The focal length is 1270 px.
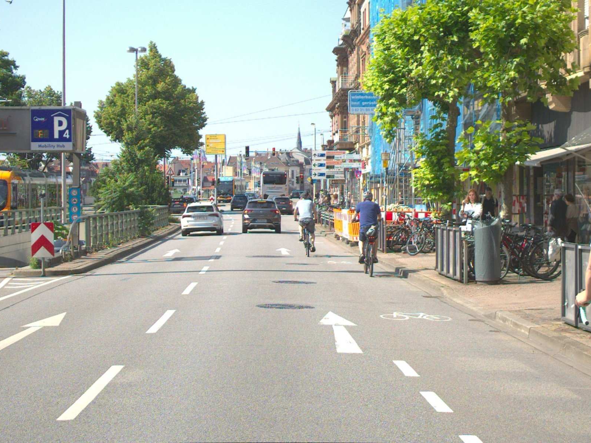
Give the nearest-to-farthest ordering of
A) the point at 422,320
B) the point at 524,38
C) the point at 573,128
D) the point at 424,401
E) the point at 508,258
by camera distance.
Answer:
the point at 424,401 → the point at 422,320 → the point at 508,258 → the point at 524,38 → the point at 573,128

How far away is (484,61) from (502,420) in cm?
1893

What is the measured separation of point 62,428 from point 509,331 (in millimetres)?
8259

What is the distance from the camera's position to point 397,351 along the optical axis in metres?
13.2

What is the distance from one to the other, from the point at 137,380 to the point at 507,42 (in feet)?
49.5

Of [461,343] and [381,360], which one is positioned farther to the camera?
[461,343]

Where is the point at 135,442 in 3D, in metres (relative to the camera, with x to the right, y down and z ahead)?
(-1.03, 1.41, 8.11)

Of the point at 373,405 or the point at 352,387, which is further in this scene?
the point at 352,387

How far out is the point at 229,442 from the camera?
8.17 meters

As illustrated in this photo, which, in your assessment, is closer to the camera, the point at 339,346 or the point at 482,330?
the point at 339,346

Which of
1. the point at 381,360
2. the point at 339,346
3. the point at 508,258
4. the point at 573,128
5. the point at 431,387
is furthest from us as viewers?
the point at 573,128

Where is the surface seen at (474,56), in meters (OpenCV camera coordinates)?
(3.82, -3.49, 27.05)

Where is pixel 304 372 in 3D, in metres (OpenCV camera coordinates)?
(0.08, 1.35, 11.39)

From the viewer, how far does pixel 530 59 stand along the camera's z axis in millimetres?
23916

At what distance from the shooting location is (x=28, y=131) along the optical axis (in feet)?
108

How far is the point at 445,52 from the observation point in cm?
2534

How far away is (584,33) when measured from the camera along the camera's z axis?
83.4ft

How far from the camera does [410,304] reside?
1939 cm

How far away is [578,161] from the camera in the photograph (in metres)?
32.7

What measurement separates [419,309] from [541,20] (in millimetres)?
7809

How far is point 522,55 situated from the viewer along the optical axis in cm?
2460

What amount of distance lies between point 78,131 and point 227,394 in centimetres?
2373

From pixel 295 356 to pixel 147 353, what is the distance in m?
1.52
